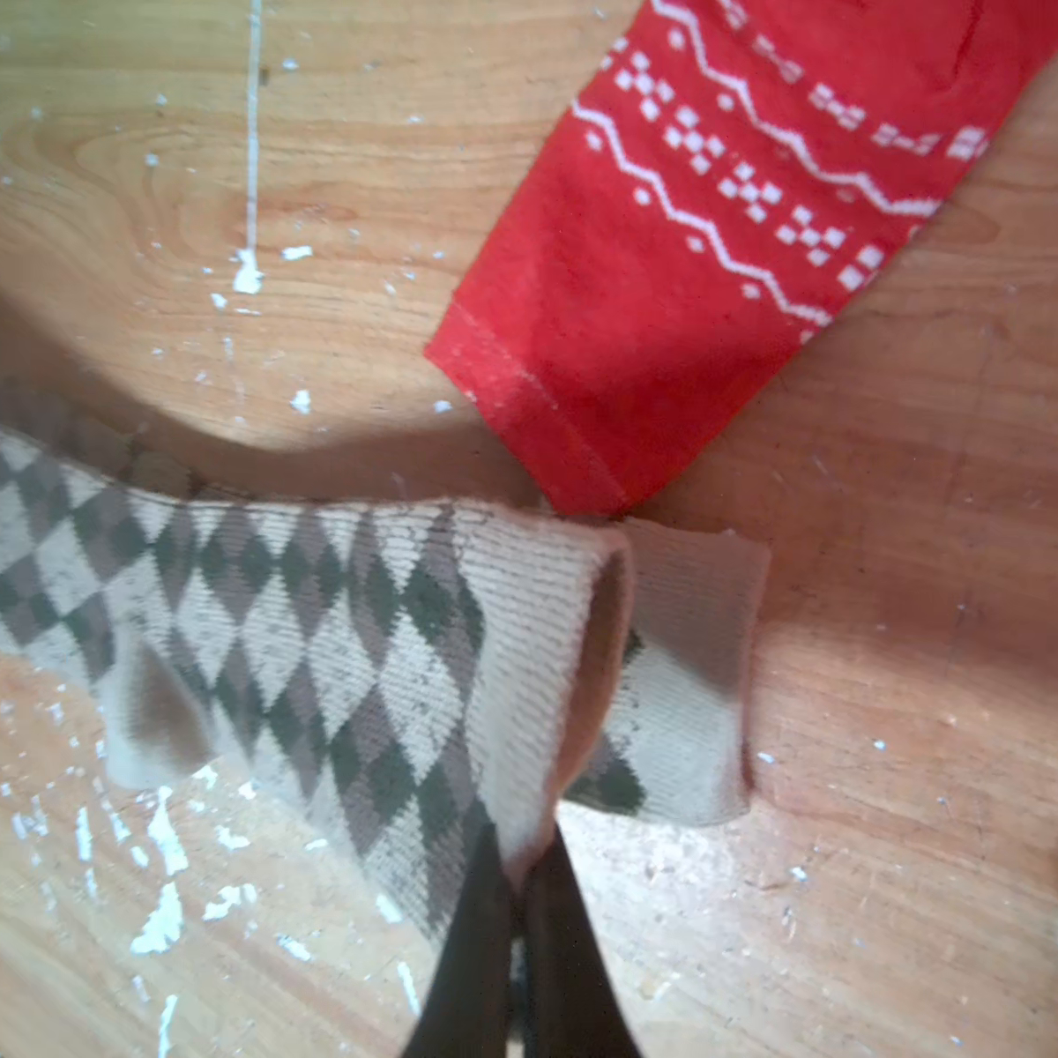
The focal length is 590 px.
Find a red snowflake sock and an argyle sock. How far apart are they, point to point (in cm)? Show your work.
Red snowflake sock: pixel (771, 137), depth ≈ 13.2 cm
Argyle sock: pixel (665, 769), depth ≈ 14.8 cm
Difference in the image plane ≈ 13.9 cm
Depth difference = 14.8 - 13.2 = 1.6 cm
Total distance = √(difference in the image plane² + depth difference²) = √(13.9² + 1.6²) = 14.0 cm
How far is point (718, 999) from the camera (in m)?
0.154
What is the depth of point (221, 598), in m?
0.195
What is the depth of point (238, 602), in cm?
19.2
